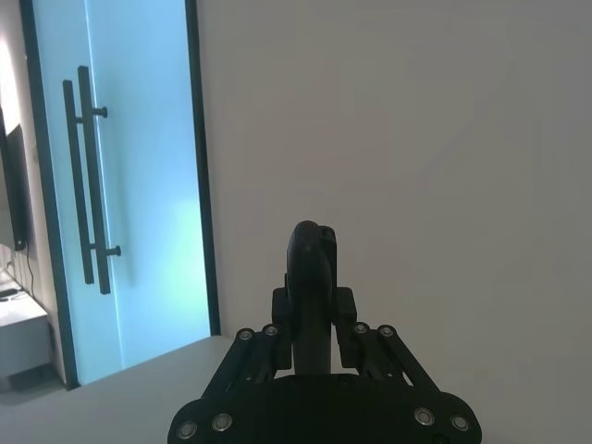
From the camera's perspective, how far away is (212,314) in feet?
3.204

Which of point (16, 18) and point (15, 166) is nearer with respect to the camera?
point (16, 18)

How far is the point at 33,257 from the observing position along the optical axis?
2.920m

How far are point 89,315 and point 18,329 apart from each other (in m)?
0.957

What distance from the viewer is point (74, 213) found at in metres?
2.097

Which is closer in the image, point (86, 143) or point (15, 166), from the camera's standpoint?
point (86, 143)

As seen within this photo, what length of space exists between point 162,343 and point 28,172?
2.094m

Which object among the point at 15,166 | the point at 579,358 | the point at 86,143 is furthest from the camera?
the point at 15,166

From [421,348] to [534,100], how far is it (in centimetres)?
36.2

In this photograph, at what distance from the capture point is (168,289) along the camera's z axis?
1291 millimetres

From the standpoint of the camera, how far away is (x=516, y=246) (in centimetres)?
43.2

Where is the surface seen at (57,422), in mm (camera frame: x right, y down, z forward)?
(-378, 321, 579)

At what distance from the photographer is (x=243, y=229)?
2.820 feet

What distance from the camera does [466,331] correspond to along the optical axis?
0.490m

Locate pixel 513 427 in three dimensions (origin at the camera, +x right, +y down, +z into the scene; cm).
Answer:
(27.7, 25.8, 45.3)

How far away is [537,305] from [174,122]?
1.050 metres

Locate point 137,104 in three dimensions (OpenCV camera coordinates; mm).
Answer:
(-575, -436, 1335)

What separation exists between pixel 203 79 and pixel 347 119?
48.4 centimetres

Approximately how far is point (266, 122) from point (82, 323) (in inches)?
84.59

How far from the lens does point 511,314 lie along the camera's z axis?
44.5 cm

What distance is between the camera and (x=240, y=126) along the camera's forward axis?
0.825 metres

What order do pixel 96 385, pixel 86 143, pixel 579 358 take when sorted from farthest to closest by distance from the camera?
pixel 86 143 → pixel 96 385 → pixel 579 358

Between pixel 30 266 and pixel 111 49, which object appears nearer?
pixel 111 49
